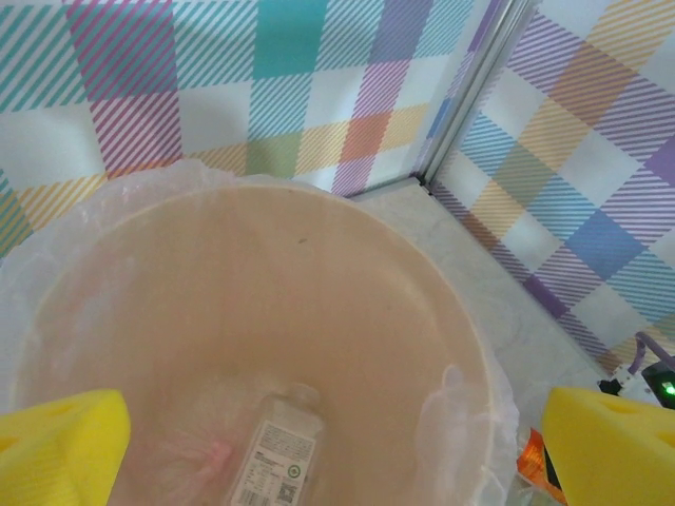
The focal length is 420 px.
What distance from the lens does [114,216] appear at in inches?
9.78

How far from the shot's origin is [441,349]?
30.0 cm

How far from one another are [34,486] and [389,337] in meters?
0.312

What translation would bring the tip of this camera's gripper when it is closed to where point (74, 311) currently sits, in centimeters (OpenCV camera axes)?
(-14.5, -0.3, 13.7)

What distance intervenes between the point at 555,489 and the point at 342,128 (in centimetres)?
54.8

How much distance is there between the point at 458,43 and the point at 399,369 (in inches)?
21.26

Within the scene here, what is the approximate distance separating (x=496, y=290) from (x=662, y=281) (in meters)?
0.232

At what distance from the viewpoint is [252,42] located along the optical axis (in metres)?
0.445

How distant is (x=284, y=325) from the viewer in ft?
1.415

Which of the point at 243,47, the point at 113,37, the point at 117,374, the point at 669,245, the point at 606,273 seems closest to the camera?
the point at 117,374

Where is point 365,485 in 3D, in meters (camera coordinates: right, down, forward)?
(0.032, 0.219, 0.389)

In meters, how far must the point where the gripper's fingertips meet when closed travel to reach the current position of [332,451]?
0.395

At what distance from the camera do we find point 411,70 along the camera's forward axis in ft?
2.071

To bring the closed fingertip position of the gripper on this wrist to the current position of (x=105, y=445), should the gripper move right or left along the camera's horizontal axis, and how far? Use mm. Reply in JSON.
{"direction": "left", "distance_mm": 47}

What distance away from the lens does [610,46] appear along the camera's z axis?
0.565 meters

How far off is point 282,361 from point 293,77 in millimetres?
343

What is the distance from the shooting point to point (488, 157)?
0.773 metres

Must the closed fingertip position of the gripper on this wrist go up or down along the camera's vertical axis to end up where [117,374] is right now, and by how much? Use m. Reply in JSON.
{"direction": "down", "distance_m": 0.056}

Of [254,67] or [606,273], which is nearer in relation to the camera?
[254,67]

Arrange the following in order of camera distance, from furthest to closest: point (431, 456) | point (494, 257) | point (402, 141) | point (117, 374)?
1. point (494, 257)
2. point (402, 141)
3. point (117, 374)
4. point (431, 456)

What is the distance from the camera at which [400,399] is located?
0.352 meters

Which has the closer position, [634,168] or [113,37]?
[113,37]

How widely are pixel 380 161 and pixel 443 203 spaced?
20.3 cm

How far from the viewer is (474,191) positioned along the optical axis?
0.824 metres

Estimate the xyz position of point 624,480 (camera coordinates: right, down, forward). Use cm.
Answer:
(4.9, 3.8, 6.9)

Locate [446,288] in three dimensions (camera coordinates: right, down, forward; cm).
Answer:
(8.2, 2.4, 29.4)

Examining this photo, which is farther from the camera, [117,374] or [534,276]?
[534,276]
